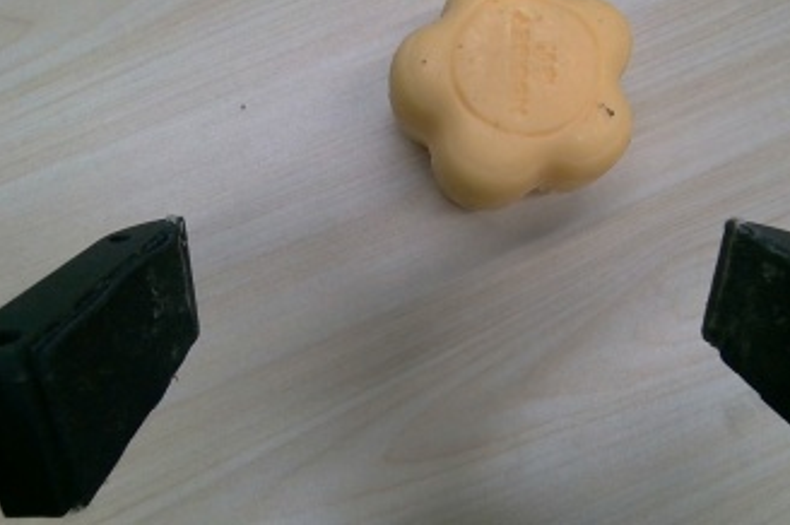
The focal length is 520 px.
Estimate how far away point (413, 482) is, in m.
0.146
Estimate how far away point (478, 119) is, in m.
0.126
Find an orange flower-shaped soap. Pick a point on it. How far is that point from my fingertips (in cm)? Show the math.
Where the fingertips would meet: at (461, 245), depth ≈ 11.2 cm
Orange flower-shaped soap: at (509, 99), depth ≈ 12.6 cm
Ahead = object depth - fingertip depth = 12.6 - 11.2 = 1.4 cm
Right of the fingertips ≈ 1.3 cm
Down from the fingertips ≈ -3.5 cm
Distance = sqrt(ahead^2 + right^2 + down^2) = sqrt(1.4^2 + 1.3^2 + (-3.5)^2) = 4.0 cm
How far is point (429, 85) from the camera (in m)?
0.127
